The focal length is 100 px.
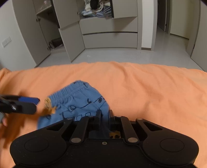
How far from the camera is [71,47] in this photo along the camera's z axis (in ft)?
4.27

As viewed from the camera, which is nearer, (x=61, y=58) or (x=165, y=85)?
(x=165, y=85)

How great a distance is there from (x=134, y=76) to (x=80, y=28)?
1.57 m

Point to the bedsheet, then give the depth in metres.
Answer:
(149, 90), 0.202 metres

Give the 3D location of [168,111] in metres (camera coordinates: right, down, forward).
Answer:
(0.130, 0.045, 0.165)

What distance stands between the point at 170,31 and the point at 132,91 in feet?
10.95

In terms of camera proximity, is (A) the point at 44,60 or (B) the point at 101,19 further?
(A) the point at 44,60

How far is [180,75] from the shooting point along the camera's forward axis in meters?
0.22

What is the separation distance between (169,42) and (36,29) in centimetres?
282.5

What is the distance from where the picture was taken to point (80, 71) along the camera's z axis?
28.7cm

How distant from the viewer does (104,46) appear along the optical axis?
155.5cm

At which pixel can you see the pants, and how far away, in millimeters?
(80,102), 171 millimeters

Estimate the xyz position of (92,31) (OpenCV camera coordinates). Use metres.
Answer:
(-0.202, -0.952, 1.361)

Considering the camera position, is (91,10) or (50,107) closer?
(50,107)

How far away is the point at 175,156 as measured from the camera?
0.03 m

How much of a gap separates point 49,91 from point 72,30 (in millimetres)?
1356

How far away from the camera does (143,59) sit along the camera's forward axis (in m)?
1.28

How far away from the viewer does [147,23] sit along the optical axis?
1.05 m

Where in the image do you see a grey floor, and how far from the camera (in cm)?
[116,55], 139.2 cm

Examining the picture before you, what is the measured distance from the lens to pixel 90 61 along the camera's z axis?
53.85 inches
